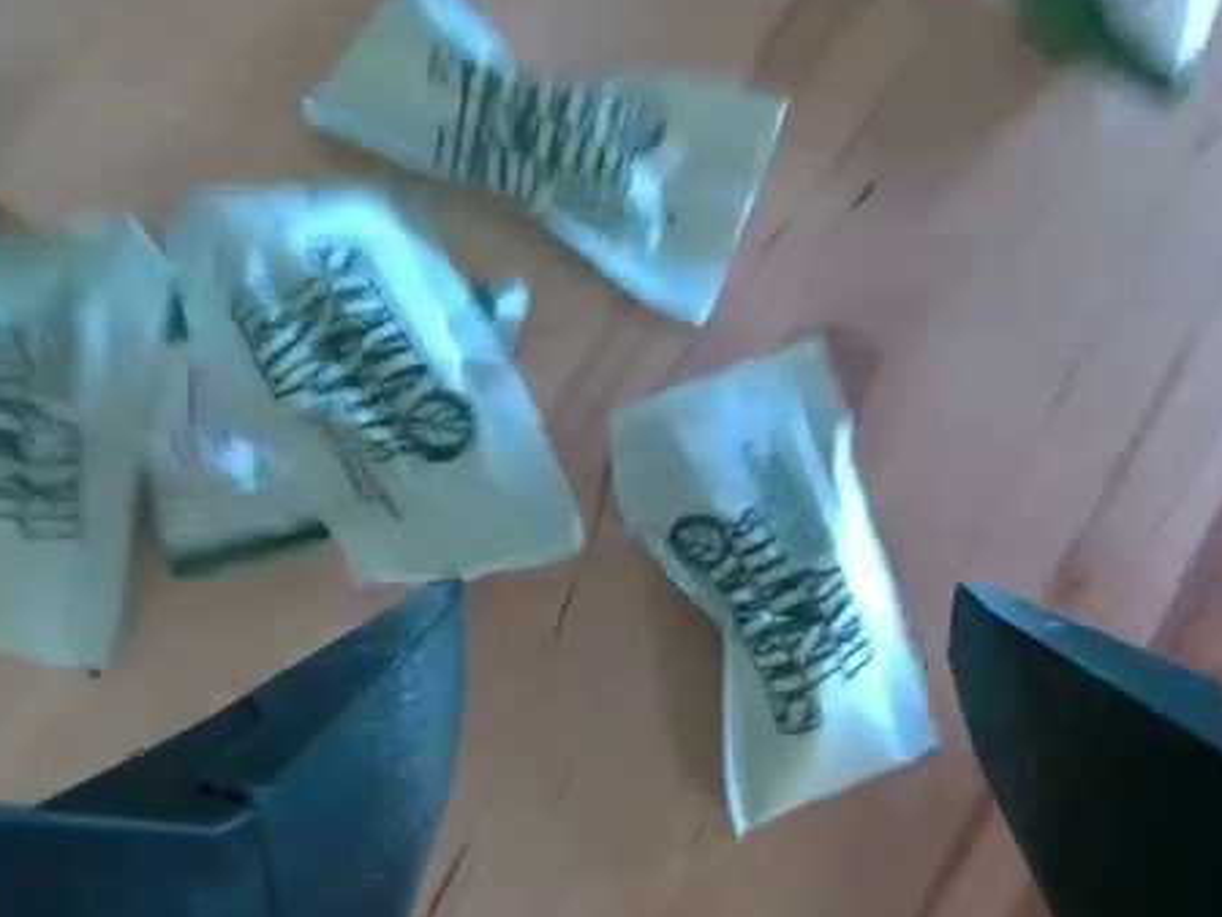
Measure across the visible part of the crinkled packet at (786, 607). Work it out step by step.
Real span ≈ 6.1 cm
Endpoints: (706, 378), (849, 784)
Span in pixels = √((849 - 706)² + (784 - 378)²) = 430 px
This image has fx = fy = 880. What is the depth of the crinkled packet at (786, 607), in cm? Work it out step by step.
Depth = focal length × real span / span in pixels = 880 × 6.1 / 430 = 12.5 cm
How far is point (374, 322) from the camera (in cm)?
10.8
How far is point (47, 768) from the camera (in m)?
0.11
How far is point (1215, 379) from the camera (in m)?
0.14
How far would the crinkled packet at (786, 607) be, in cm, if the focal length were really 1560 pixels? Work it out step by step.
Depth = focal length × real span / span in pixels = 1560 × 6.1 / 430 = 22.1 cm
